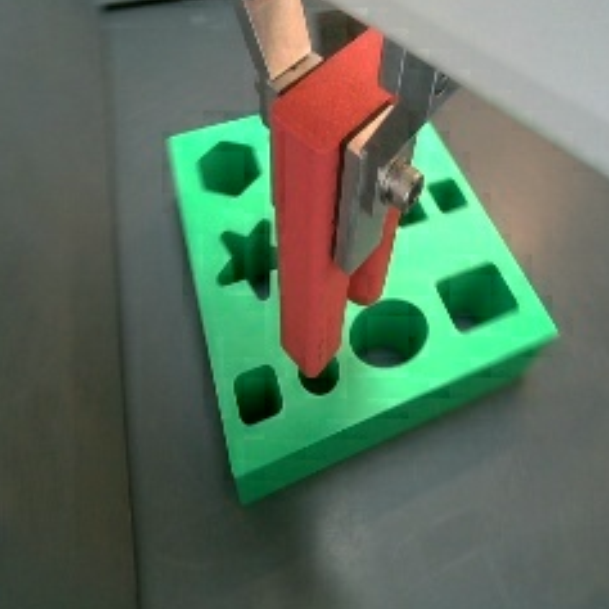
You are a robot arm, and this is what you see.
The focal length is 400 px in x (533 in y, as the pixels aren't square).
The straight-line distance between the peg at (312, 224) and the point at (250, 271) is 20.3 centimeters.
The range from the camera to the peg at (312, 224) is 12.8 centimeters.
As for the point at (466, 39) and the point at (587, 589), the farther away is the point at (587, 589).
Judging by eye, the point at (245, 312) is 27.2 centimeters from the camera.
Straight-line distance, the point at (466, 366) to the point at (65, 353): 26.3 centimeters.
The distance from the camera to the point at (196, 327) comes out to 31.9 centimeters.
Between the point at (466, 39) and the point at (196, 327), the distance is 28.0 centimeters.
The segment joining the point at (245, 312) and the point at (587, 589) has a length of 25.5 centimeters.
